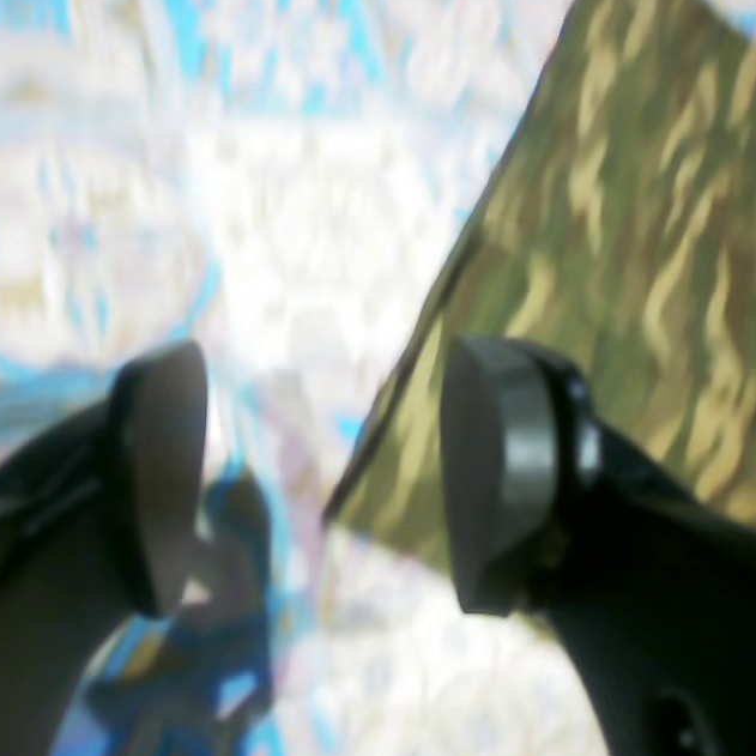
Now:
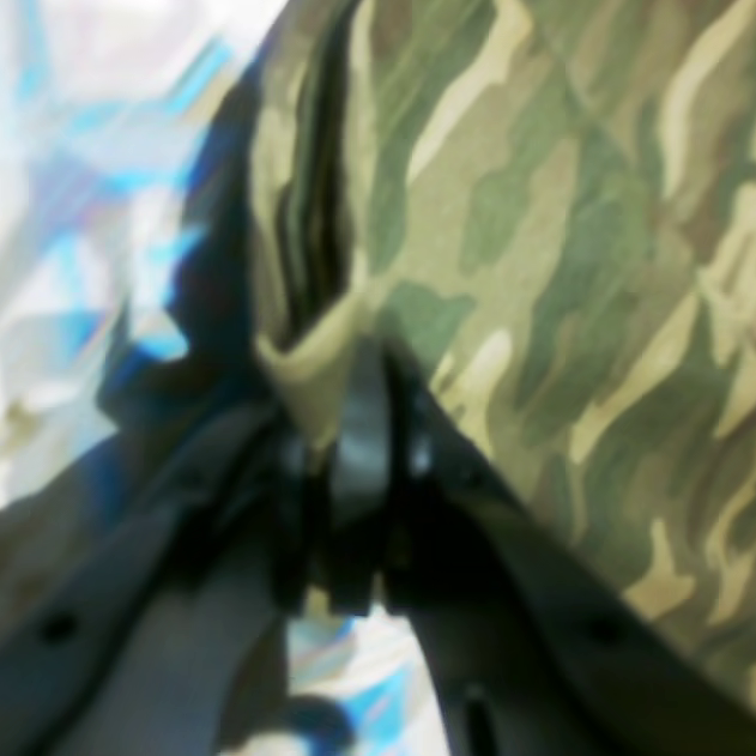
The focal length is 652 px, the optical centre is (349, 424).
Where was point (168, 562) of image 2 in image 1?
on the gripper
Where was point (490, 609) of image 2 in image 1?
on the gripper
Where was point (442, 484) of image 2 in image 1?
on the gripper
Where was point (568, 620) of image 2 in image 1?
on the gripper
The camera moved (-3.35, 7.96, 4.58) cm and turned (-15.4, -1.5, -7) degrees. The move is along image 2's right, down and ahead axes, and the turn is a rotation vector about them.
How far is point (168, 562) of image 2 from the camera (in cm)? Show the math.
In image 1: it moves with the camera, so can't triangulate
Depth by eye ≈ 7.1 cm
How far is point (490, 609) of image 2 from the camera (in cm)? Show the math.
In image 1: it moves with the camera, so can't triangulate
Depth by eye ≈ 7.5 cm
